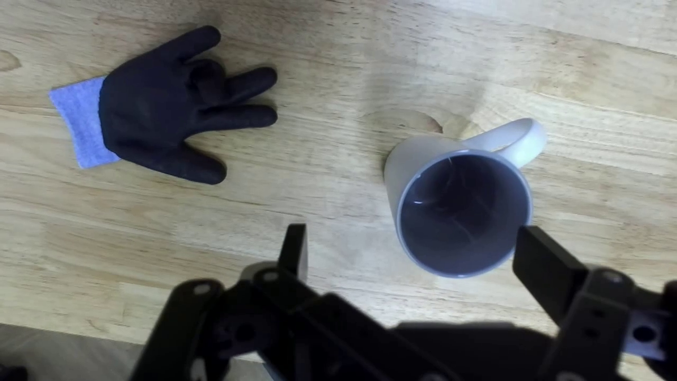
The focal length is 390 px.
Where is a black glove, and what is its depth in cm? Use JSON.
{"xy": [170, 99], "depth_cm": 32.4}
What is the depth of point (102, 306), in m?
0.398
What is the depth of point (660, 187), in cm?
36.6
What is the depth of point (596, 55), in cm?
33.4
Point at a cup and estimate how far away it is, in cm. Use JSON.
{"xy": [459, 192], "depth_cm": 33.3}
